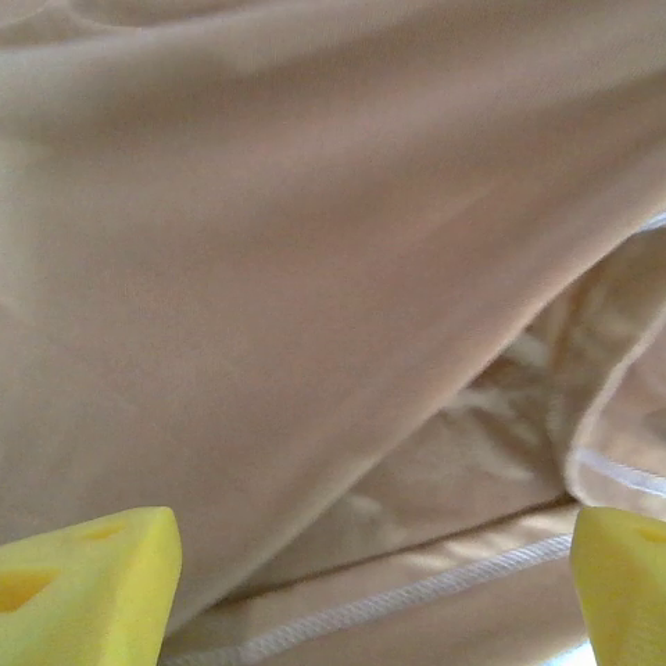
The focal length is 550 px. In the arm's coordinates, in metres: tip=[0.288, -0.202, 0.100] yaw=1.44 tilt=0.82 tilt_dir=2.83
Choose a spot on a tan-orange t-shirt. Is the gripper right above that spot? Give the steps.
Tan-orange t-shirt: at (333, 278)
Where the gripper would land: (325, 538)
Gap right in the picture ≈ 0.000 m
Gap up in the picture ≈ 0.087 m
Picture right, in the arm's axes = (cos(yaw), sin(yaw)) = (cos(1.44), sin(1.44)) = (0.130, 0.991)
Picture up, in the arm's axes = (-sin(yaw), cos(yaw)) = (-0.991, 0.130)
Move = gap right × picture right + gap up × picture up = 0.000 × (0.130, 0.991) + 0.087 × (-0.991, 0.130) = (-0.086, 0.011) m
Target = tip + move = (0.288, -0.202) + (-0.086, 0.011) = (0.202, -0.191) m
Length of the move = √((-0.086)² + 0.011²) = 0.087 m
Lined up (within 0.02 m)? 0.087 ≥ 0.02, so no
